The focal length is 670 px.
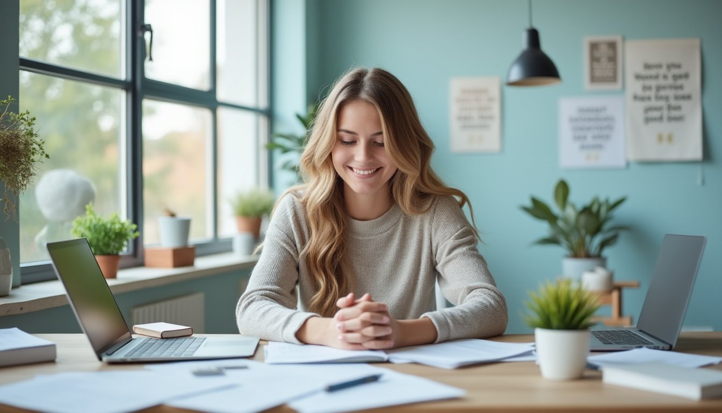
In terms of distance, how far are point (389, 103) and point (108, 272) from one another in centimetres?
147

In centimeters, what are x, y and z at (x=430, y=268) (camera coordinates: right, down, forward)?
(20, 18, 196)

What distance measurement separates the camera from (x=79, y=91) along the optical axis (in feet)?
9.37

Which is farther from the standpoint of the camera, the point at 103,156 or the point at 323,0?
the point at 323,0

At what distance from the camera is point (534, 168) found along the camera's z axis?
14.4 feet

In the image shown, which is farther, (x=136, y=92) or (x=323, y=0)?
(x=323, y=0)

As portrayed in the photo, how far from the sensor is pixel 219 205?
4.07 metres

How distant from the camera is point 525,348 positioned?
4.57ft

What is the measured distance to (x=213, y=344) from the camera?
146cm

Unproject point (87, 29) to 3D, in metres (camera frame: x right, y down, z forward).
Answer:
(-1.18, -0.76, 2.87)

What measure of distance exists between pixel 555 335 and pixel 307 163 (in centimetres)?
107

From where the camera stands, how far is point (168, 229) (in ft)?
10.4

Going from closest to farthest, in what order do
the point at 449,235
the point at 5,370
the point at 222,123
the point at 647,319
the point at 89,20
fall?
the point at 5,370, the point at 647,319, the point at 449,235, the point at 89,20, the point at 222,123

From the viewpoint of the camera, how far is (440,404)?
1.02 metres

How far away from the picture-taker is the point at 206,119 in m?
3.86

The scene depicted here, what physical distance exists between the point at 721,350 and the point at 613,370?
402mm

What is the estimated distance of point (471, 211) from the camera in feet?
6.69

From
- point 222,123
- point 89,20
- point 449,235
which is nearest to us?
point 449,235

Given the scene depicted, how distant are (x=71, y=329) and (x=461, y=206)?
1.47 meters

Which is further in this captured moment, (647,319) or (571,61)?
(571,61)

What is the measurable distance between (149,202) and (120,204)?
209 mm

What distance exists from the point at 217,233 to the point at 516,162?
1.98 m

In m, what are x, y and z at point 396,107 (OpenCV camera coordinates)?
(0.10, -0.28, 1.89)
